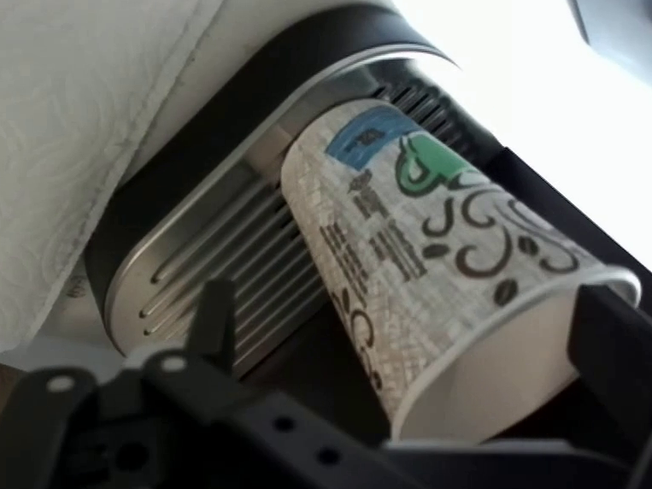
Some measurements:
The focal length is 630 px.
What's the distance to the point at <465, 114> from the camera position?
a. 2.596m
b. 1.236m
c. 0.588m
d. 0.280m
d
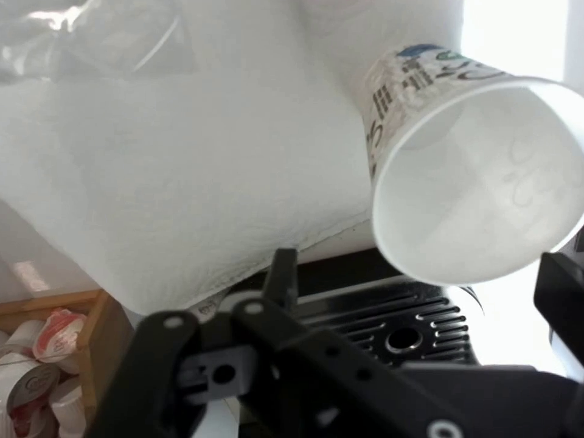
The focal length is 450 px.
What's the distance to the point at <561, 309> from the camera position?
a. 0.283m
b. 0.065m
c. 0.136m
c
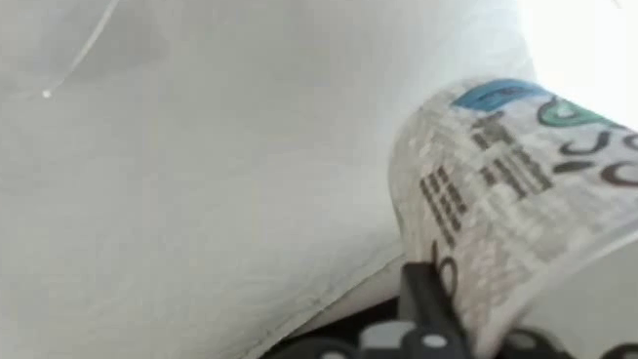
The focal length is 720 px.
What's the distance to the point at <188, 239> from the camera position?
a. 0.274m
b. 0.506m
a
